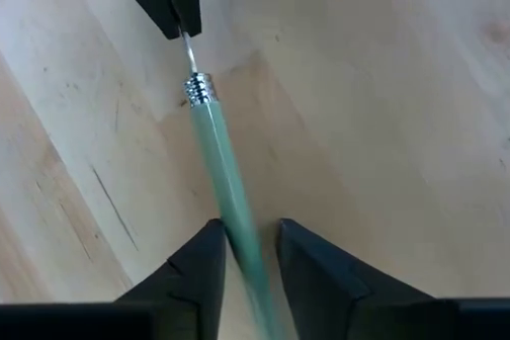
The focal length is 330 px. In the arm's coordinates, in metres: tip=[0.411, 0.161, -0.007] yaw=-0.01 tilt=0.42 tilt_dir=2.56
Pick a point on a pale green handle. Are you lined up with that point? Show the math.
Pale green handle: pixel (221, 152)
Where the gripper would land: (259, 236)
Offset right in the image ≈ -0.008 m
Offset up in the image ≈ 0.028 m
Image right, in the arm's axes = (cos(yaw), sin(yaw)) = (cos(-0.01), sin(-0.01)) = (1.000, -0.010)
Image up, in the arm's axes = (-sin(yaw), cos(yaw)) = (0.010, 1.000)
Move = offset right * image right + offset up * image up = -0.008 * (1.000, -0.010) + 0.028 * (0.010, 1.000) = (-0.008, 0.028) m
Target = tip + move = (0.411, 0.161) + (-0.008, 0.028) = (0.403, 0.189) m
Distance to move = sqrt((-0.008)^2 + 0.028^2) = 0.029 m
Lined up (within 0.02 m)? 0.029 >= 0.02, so no
